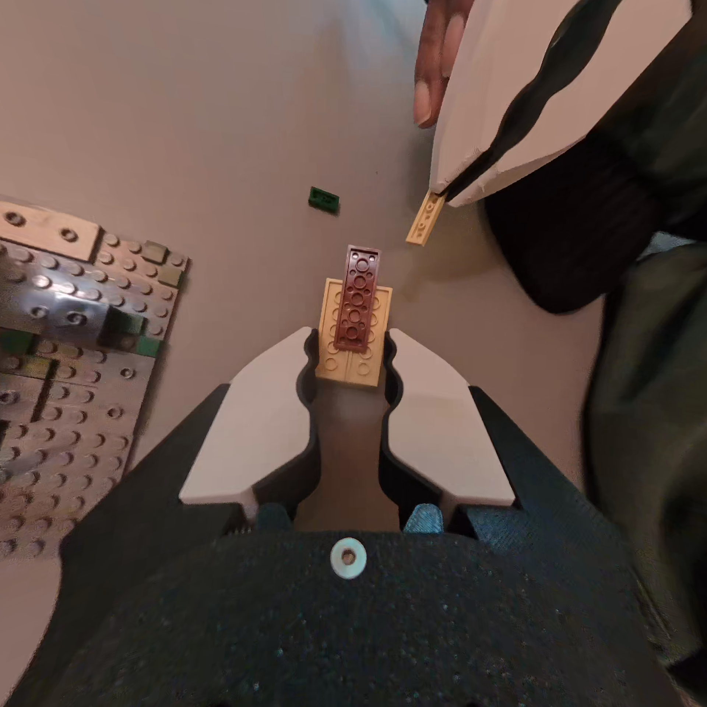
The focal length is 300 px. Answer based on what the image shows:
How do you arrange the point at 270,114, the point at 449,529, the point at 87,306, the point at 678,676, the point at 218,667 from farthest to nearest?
the point at 678,676
the point at 270,114
the point at 87,306
the point at 449,529
the point at 218,667

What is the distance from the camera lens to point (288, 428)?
3.04 inches

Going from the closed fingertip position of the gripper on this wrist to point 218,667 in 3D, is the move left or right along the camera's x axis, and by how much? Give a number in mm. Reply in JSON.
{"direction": "left", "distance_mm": 16}

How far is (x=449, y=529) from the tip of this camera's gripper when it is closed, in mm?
94

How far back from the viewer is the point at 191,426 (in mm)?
77

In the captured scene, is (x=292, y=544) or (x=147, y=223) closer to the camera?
(x=292, y=544)

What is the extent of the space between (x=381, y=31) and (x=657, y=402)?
0.291 m

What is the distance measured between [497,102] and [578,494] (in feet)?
0.394

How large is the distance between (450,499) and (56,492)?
0.475 feet

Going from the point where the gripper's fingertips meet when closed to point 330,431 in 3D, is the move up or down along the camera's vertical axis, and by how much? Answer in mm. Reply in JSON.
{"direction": "down", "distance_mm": 51}

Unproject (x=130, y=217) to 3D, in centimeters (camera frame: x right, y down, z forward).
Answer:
(-9.8, -6.0, 13.1)

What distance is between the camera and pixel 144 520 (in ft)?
0.187

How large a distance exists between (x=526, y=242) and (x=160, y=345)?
22.6cm

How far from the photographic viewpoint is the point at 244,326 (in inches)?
5.72

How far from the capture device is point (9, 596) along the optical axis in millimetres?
109

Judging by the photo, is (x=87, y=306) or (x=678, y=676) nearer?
(x=87, y=306)

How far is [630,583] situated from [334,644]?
25.7cm

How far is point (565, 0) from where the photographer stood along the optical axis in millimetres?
89

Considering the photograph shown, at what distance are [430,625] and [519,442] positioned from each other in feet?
0.158

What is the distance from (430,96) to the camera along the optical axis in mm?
125

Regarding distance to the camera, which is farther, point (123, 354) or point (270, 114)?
point (270, 114)

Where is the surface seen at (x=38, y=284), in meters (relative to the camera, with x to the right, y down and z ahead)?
(-0.121, -0.026, 0.114)

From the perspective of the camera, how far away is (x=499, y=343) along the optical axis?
0.673 feet

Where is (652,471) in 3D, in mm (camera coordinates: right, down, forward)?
(184, 73, 183)

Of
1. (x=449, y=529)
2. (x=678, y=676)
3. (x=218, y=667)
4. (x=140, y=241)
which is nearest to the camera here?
(x=218, y=667)

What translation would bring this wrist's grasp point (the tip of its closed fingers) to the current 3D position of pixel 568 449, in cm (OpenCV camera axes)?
(16.3, 8.1, 7.9)

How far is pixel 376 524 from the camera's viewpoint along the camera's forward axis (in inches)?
6.43
